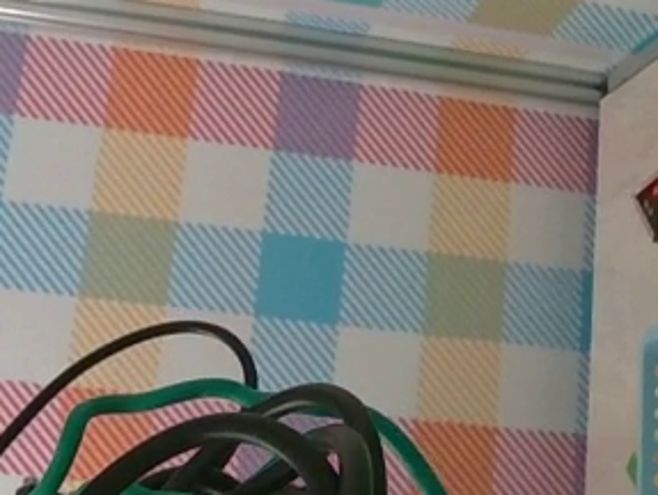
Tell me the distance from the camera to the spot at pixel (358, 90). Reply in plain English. 95.8 centimeters from the camera.
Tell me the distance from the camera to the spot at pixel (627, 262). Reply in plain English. 83.6 centimeters from the camera.
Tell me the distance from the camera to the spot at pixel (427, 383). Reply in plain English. 92.2 centimeters from the camera.
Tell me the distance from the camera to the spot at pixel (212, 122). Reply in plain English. 92.9 centimeters from the camera.
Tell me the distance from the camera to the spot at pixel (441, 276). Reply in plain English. 94.2 centimeters from the camera.
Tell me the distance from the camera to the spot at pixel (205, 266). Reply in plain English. 90.7 centimeters from the camera.
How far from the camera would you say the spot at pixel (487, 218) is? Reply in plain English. Maybe 95.9 centimeters.
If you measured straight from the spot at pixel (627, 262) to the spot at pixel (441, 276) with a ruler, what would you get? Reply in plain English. ~19.3 centimeters
